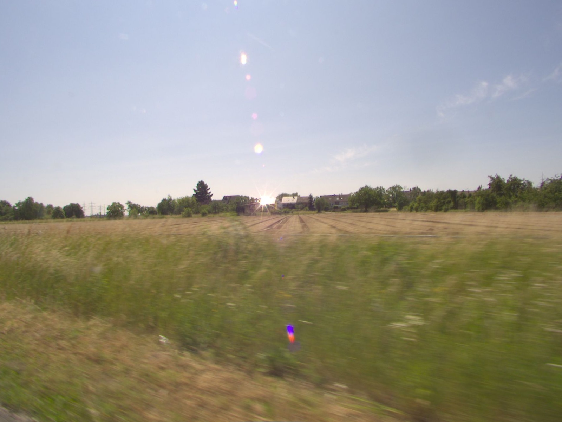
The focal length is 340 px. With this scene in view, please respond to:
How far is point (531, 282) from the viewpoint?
4563 mm

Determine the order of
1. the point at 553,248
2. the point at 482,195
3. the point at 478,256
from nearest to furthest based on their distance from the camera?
the point at 553,248, the point at 478,256, the point at 482,195

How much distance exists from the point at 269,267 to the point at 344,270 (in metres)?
1.32

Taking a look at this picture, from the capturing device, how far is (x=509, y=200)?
62.6 m

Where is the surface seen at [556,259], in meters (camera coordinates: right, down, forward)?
(3.88, 0.66, 4.98)

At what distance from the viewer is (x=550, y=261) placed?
4955mm

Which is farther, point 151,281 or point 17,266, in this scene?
point 17,266

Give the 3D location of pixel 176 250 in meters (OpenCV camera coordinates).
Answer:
(-2.24, 0.82, 7.31)

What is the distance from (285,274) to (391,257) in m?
1.85

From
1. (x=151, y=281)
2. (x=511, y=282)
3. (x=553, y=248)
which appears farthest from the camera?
(x=151, y=281)

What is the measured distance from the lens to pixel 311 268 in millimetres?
6114

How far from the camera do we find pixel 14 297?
6563 mm

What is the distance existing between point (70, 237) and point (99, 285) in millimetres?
5608

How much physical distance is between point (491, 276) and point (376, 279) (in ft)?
5.11

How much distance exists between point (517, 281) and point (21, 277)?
894cm

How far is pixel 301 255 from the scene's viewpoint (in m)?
6.33

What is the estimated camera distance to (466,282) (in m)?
4.88

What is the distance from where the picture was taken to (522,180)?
6320 centimetres

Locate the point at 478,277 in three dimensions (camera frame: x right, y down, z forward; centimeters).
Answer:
(304, 98, 540)

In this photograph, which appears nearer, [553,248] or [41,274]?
[553,248]

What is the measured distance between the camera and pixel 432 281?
5.10m

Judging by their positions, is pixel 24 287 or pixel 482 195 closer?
pixel 24 287

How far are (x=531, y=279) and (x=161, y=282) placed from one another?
5.54 metres
